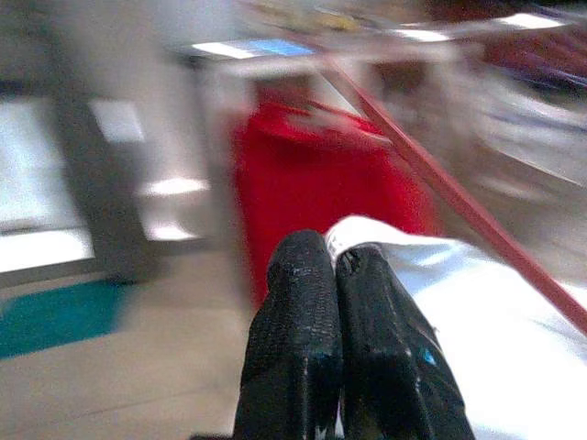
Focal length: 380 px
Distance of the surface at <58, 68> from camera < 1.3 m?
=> Yep.
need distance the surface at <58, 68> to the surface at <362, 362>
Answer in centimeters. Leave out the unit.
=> 119.7
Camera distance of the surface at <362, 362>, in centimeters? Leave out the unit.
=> 5.9
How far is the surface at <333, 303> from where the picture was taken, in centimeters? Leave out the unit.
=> 6.7
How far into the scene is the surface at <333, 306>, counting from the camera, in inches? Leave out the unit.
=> 2.6
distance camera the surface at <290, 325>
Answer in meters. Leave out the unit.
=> 0.060
